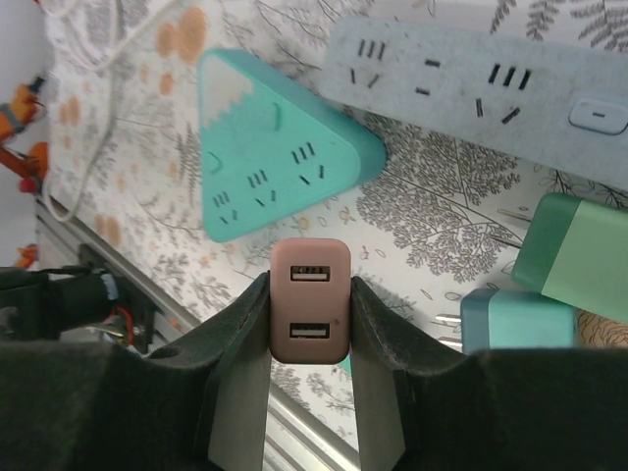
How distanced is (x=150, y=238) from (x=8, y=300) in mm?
144

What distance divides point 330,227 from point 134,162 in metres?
0.28

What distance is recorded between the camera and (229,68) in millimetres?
235

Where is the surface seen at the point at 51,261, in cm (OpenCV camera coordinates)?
(-45.4, 4.7, 65.7)

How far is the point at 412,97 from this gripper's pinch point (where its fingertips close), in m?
0.10

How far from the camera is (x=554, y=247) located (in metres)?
0.15

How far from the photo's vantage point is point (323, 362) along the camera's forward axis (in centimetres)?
12.3

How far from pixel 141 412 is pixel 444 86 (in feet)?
0.59

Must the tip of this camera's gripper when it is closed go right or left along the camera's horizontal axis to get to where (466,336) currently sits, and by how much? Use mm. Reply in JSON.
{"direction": "right", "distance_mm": 73}

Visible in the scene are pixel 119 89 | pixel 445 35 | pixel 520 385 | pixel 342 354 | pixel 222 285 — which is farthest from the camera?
pixel 119 89

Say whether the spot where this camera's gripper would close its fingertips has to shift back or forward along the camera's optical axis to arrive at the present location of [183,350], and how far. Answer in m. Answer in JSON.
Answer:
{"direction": "back", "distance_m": 0.075}

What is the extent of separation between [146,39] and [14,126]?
39.3 centimetres

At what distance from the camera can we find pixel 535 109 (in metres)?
0.15

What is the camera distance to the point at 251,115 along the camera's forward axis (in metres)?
0.23

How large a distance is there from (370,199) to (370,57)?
81 millimetres

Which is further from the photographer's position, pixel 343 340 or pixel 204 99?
pixel 204 99

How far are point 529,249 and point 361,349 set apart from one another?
0.12 m

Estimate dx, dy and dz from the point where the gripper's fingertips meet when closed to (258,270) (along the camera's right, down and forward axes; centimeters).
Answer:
(-4.5, 1.0, 16.3)

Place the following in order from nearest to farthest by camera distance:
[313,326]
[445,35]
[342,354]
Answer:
[342,354] < [313,326] < [445,35]

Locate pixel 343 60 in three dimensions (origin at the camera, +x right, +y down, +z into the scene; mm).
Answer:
(15, -93, 206)

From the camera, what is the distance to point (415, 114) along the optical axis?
0.18 meters

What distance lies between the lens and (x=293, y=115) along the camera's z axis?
217mm

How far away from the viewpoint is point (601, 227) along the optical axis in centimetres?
14.4

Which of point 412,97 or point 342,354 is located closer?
point 342,354

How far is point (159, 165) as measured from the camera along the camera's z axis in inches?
15.38

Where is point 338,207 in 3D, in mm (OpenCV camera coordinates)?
(14, -17, 254)
